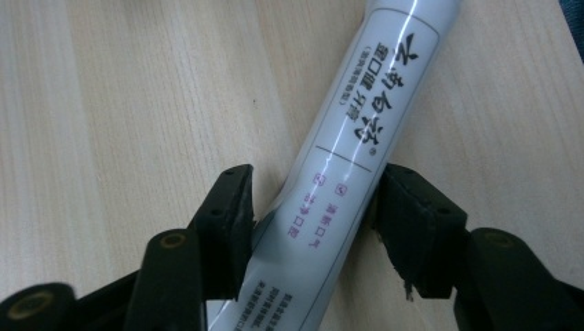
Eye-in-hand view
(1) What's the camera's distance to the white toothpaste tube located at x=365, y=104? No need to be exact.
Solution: 83 millimetres
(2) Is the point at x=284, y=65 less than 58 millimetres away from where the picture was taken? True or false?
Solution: False
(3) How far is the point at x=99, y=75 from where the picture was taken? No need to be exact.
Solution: 127 millimetres
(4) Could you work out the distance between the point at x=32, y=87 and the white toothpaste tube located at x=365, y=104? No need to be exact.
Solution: 143 millimetres
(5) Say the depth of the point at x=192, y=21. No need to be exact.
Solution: 125 millimetres
